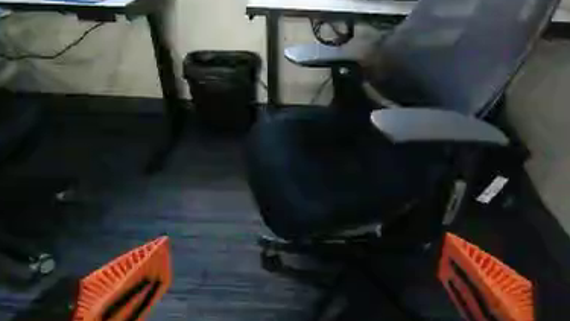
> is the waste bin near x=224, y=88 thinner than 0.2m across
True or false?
False
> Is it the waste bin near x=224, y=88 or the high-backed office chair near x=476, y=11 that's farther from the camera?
The waste bin
